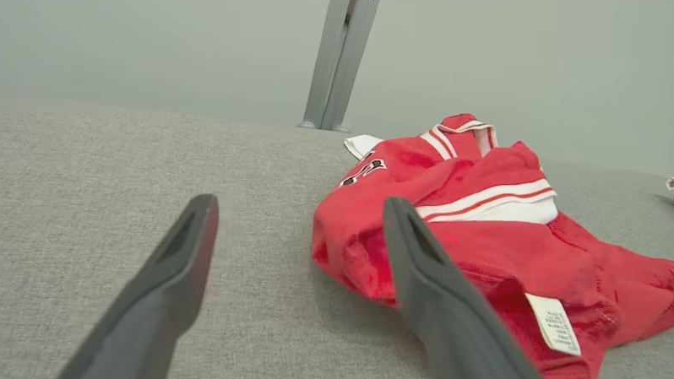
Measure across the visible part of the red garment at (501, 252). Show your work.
Actual span ≈ 21.9 cm
Edges: (352, 169), (651, 335)
Span in the image = √((651 - 352)² + (335 - 169)²) = 342 px
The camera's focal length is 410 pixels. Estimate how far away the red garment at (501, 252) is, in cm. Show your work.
Distance = focal length · actual span / span in the image = 410 · 21.9 / 342 = 26.3 cm
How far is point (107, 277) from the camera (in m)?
0.221
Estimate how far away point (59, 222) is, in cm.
24.8
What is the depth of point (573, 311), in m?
0.235
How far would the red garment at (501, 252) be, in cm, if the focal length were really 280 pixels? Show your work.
Distance = focal length · actual span / span in the image = 280 · 21.9 / 342 = 17.9 cm
